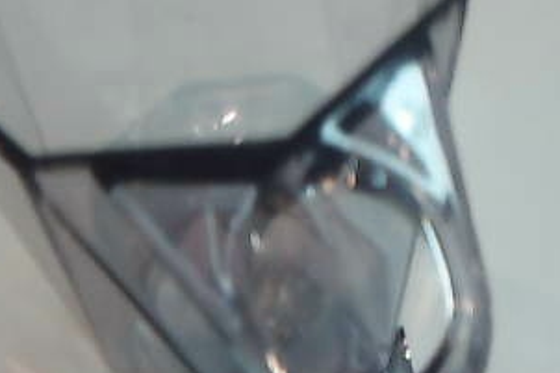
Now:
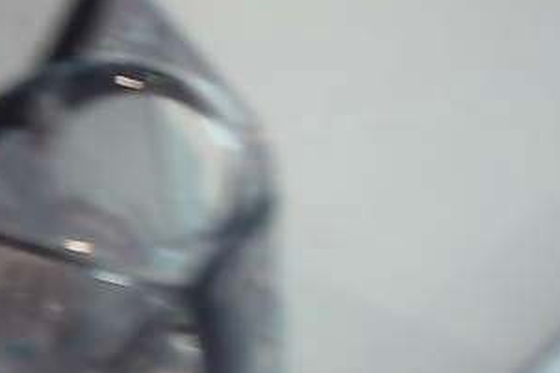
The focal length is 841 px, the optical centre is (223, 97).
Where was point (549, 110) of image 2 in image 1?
out of view
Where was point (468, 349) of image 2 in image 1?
out of view
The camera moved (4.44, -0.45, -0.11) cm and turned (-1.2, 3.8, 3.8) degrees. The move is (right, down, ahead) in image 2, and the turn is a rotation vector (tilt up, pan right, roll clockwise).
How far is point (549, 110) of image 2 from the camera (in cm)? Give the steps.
In image 1: out of view, so can't triangulate
Depth by eye: about 21.0 cm
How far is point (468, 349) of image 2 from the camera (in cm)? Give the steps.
In image 1: out of view, so can't triangulate
Depth by eye: about 17.4 cm
